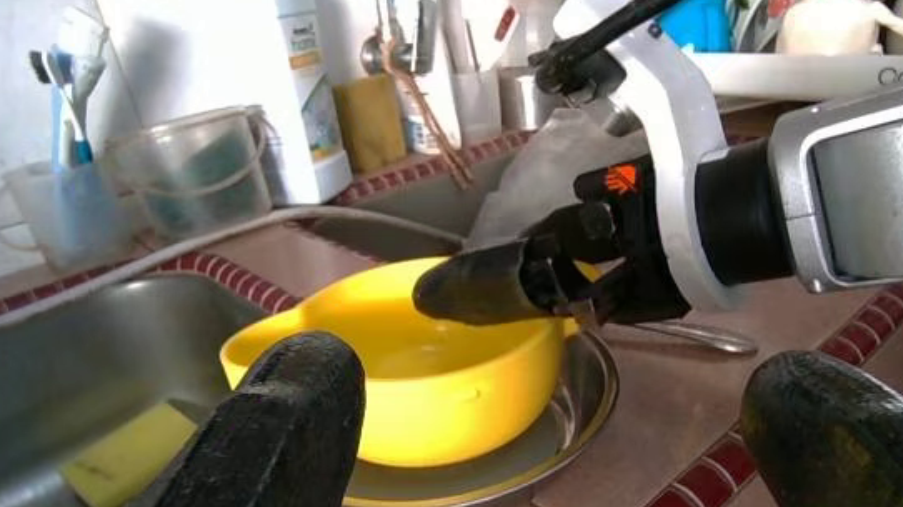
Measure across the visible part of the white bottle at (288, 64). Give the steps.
True span ≈ 7.2 cm
Edges: (241, 74), (322, 57)
Span in pixels = √((322 − 241)² + (74 − 57)²) = 83 px
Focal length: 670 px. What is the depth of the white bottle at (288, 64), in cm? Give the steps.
Depth = focal length × true span / span in pixels = 670 × 7.2 / 83 = 58.1 cm
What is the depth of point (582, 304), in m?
0.23
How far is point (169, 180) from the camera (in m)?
0.52
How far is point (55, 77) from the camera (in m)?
0.47
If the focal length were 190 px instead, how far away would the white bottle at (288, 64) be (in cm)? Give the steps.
Depth = focal length × true span / span in pixels = 190 × 7.2 / 83 = 16.5 cm
